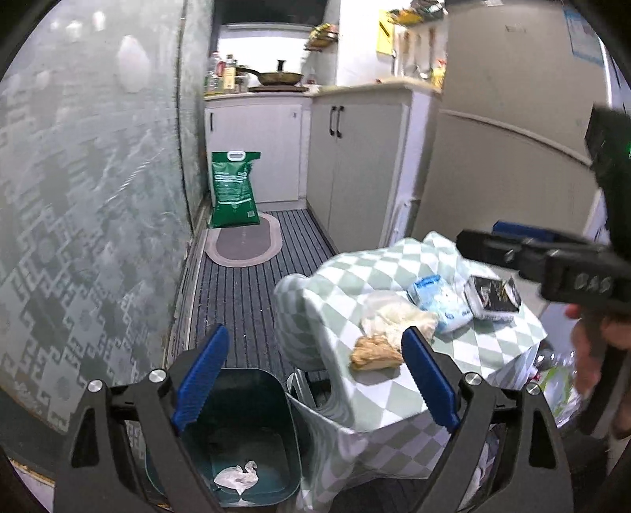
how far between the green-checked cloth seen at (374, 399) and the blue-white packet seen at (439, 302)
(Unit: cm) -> 14.2 centimeters
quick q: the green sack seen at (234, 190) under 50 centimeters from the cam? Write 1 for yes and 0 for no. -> 0
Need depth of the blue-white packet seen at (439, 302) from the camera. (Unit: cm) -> 24.7 centimeters
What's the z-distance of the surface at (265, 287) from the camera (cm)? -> 91.9 centimeters
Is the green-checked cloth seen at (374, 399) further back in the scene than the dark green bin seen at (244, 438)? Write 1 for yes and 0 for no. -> 0
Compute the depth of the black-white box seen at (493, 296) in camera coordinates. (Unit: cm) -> 22.3 centimeters
